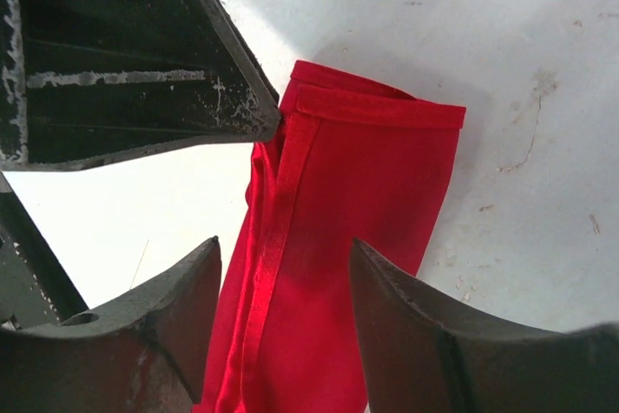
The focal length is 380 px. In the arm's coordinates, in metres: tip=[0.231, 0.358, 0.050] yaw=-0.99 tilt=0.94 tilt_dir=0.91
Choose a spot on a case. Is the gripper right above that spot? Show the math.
Case: pixel (377, 187)
Where the gripper would land: (293, 244)
Error right in the picture ≈ 0.034 m
Error up in the picture ≈ 0.024 m
Picture right, in the arm's axes = (cos(yaw), sin(yaw)) = (cos(-0.99), sin(-0.99)) = (0.549, -0.836)
Picture up, in the arm's axes = (-sin(yaw), cos(yaw)) = (0.836, 0.549)
Move = error right * picture right + error up * picture up = 0.034 * (0.549, -0.836) + 0.024 * (0.836, 0.549) = (0.039, -0.015) m
New position = tip + move = (0.231, 0.358) + (0.039, -0.015) = (0.270, 0.343) m
Length of the move = sqrt(0.039^2 + (-0.015)^2) = 0.042 m
Lined up (within 0.02 m)? 0.042 >= 0.02, so no
